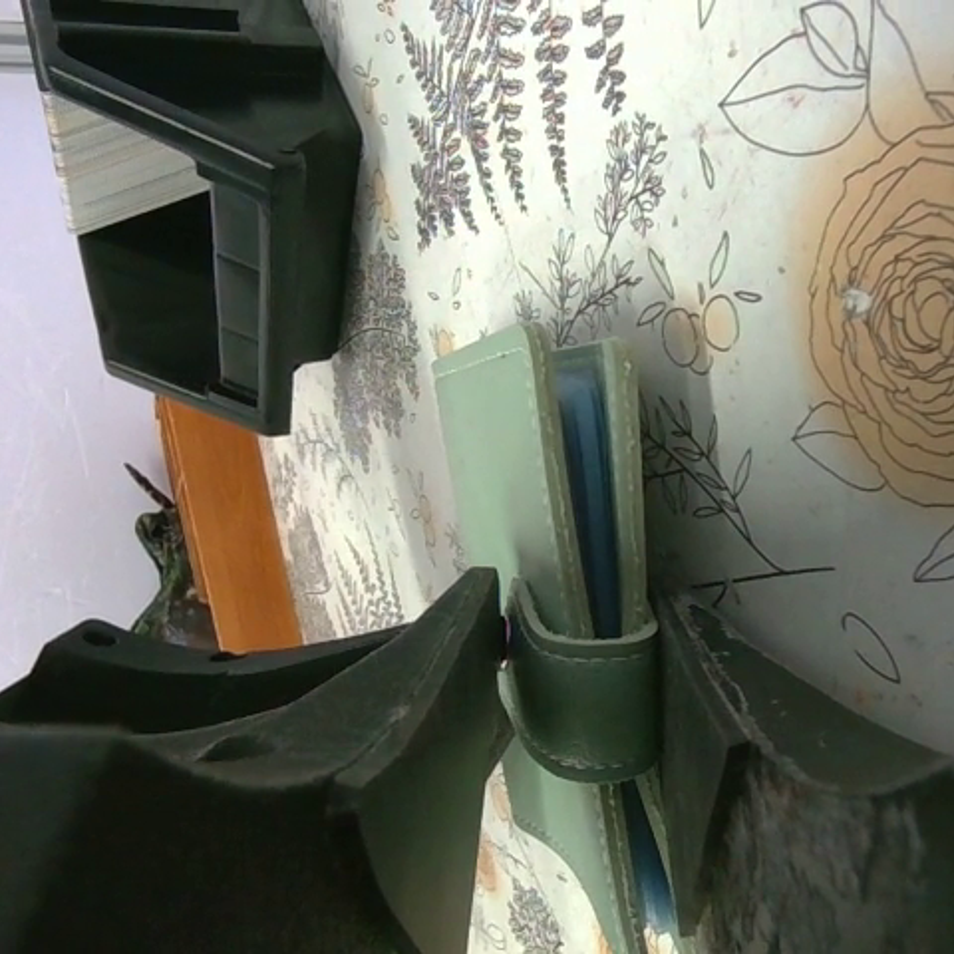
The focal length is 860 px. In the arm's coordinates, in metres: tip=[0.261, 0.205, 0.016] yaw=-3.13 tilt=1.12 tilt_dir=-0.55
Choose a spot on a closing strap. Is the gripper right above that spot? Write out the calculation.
Closing strap: pixel (581, 684)
Going straight down, the gripper lands at: (575, 592)
Offset right in the image: about 0.022 m
Offset up in the image: about -0.002 m
Image right, in the arm's axes = (cos(yaw), sin(yaw)) = (cos(-3.13), sin(-3.13)) = (-1.000, -0.012)
Image up, in the arm's axes = (-sin(yaw), cos(yaw)) = (0.012, -1.000)
Move = offset right * image right + offset up * image up = 0.022 * (-1.000, -0.012) + (-0.002) * (0.012, -1.000) = (-0.022, 0.002) m
Target = tip + move = (0.261, 0.205) + (-0.022, 0.002) = (0.239, 0.207) m
Distance to move = sqrt((-0.022)^2 + 0.002^2) = 0.022 m
Lined up (within 0.02 m)? 0.022 >= 0.02, so no
